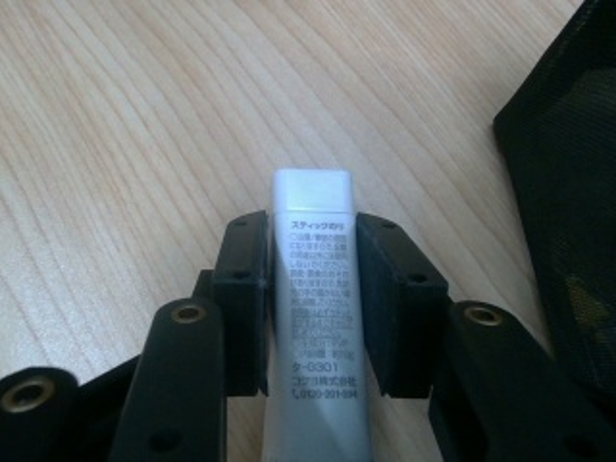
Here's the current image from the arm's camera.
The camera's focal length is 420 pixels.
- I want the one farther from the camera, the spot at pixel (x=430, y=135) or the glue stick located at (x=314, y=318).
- The spot at pixel (x=430, y=135)
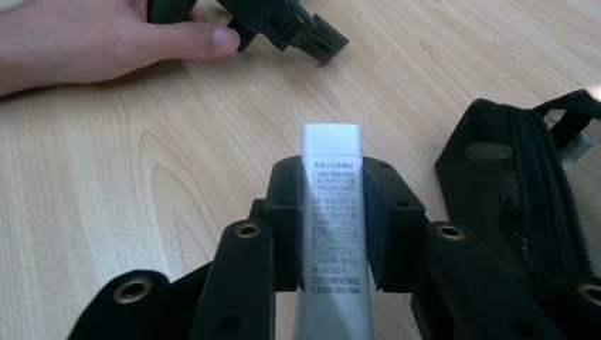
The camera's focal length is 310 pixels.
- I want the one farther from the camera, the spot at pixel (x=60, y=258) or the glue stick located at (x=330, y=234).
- The spot at pixel (x=60, y=258)
